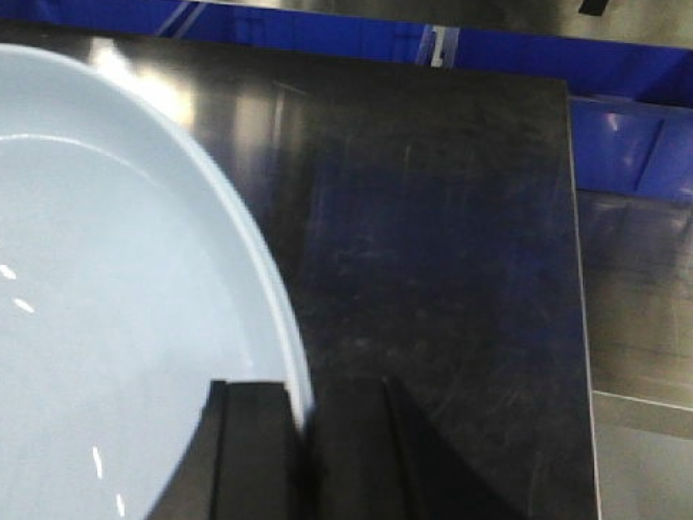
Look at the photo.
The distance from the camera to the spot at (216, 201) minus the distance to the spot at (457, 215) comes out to -35 cm.
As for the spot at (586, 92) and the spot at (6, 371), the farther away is the spot at (586, 92).
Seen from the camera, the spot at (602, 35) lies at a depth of 58 cm.
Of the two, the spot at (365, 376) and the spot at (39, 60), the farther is the spot at (365, 376).
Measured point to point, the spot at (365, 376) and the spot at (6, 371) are 24 cm apart.
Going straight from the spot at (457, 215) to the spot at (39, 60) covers 37 cm.
